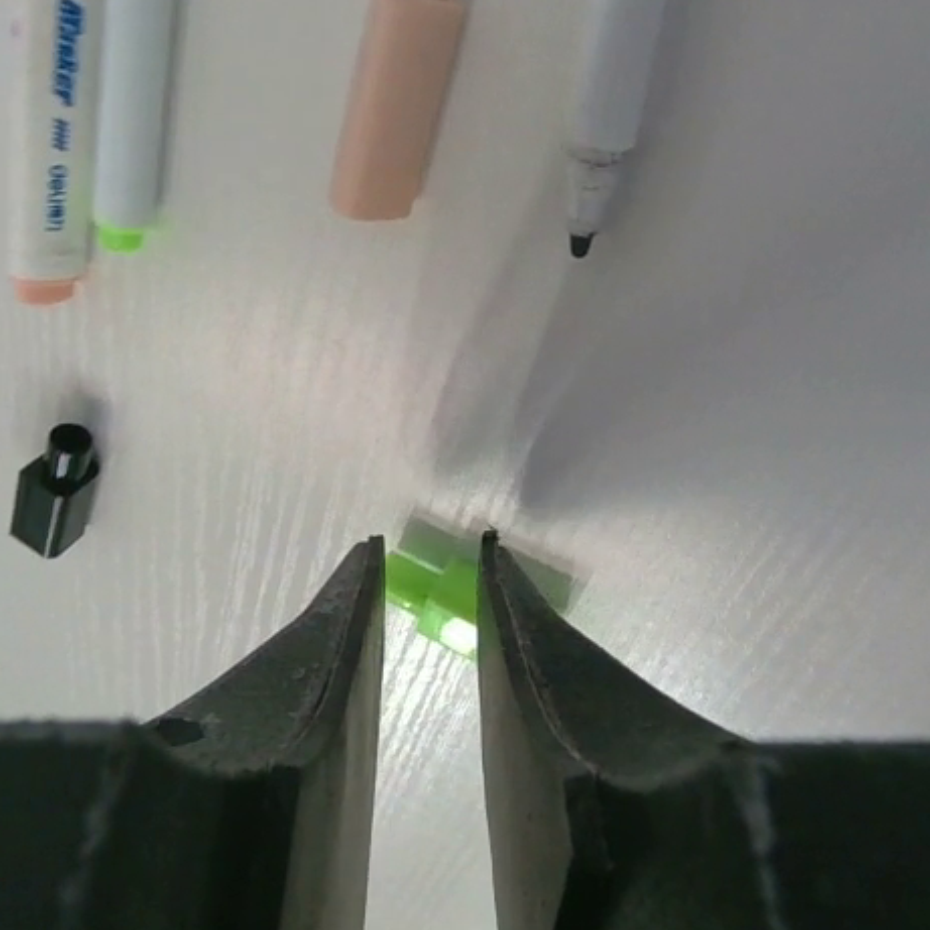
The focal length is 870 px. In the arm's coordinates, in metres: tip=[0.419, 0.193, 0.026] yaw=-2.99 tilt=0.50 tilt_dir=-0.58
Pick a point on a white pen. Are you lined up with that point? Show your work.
White pen: at (614, 95)
Going straight down, the gripper lands at: (457, 517)
Gap right in the picture ~ 0.021 m
Gap up in the picture ~ 0.074 m
Picture right, in the arm's axes = (cos(yaw), sin(yaw)) = (cos(-2.99), sin(-2.99)) = (-0.989, -0.151)
Picture up, in the arm's axes = (-sin(yaw), cos(yaw)) = (0.151, -0.989)
Move = gap right * picture right + gap up * picture up = 0.021 * (-0.989, -0.151) + 0.074 * (0.151, -0.989) = (-0.010, -0.076) m
New position = tip + move = (0.419, 0.193) + (-0.010, -0.076) = (0.409, 0.117) m
Distance to move = sqrt((-0.010)**2 + (-0.076)**2) = 0.077 m
Lined up (within 0.02 m)? 0.077 >= 0.02, so no
